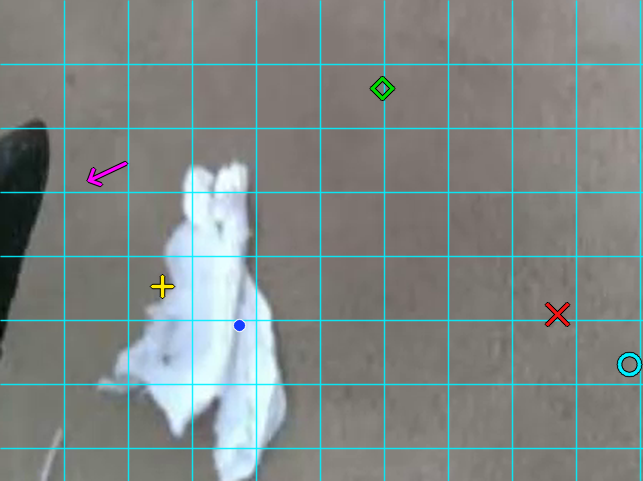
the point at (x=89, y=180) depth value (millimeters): 382
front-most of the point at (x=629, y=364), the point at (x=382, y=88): point at (x=629, y=364)
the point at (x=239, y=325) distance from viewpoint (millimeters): 336
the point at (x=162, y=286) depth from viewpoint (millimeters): 359
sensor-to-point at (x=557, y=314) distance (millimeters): 336
